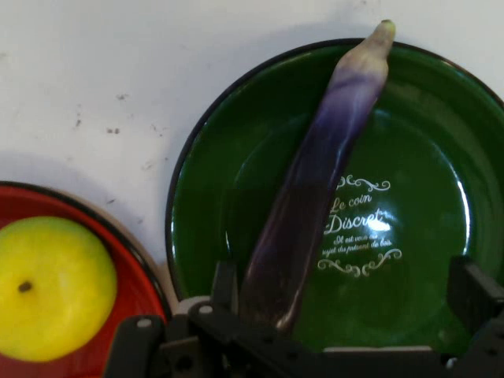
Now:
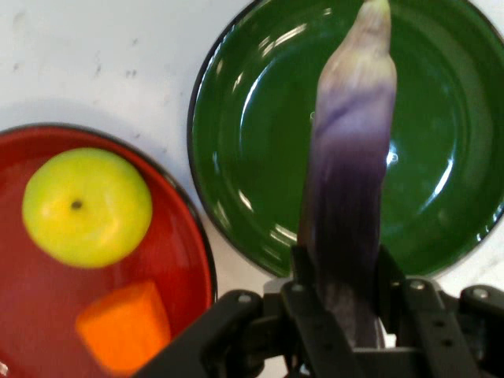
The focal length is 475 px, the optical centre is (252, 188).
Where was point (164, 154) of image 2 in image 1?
[139, 225]
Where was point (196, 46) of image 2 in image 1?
[188, 109]
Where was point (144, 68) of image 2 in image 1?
[128, 127]
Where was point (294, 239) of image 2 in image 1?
hidden
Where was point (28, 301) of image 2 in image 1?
out of view
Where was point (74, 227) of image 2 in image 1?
[19, 310]
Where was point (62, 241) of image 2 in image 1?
[4, 326]
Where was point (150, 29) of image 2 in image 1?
[139, 86]
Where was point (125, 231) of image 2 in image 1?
[80, 319]
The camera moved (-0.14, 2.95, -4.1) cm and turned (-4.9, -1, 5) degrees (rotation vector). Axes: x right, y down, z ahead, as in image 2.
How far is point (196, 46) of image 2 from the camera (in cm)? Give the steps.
Same point in image 1: (188, 109)
Lens distortion: small
With the camera's turn undone = (188, 109) rotated by (4.9, 1, -5) degrees = (187, 72)
Parallax in y = 72 - 46 = 26 px
Pixels from centre = 72 - 188 = -116 px
Depth = (focal length * move down - pixels from centre * move ahead) / parallax = (475 * 2.95 - (-116) * (-4.1)) / 26 = (1401.25 - 475.6) / 26 = 925.65 / 26 = 35.6 cm
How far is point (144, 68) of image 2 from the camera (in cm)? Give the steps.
Same point in image 1: (128, 127)
Lens distortion: small
With the camera's turn undone = (128, 127) rotated by (4.9, 1, -5) degrees = (129, 96)
Parallax in y = 96 - 68 = 28 px
Pixels from centre = 96 - 188 = -92 px
Depth = (focal length * move down - pixels from centre * move ahead) / parallax = (475 * 2.95 - (-92) * (-4.1)) / 28 = (1401.25 - 377.2) / 28 = 1024.05 / 28 = 36.6 cm
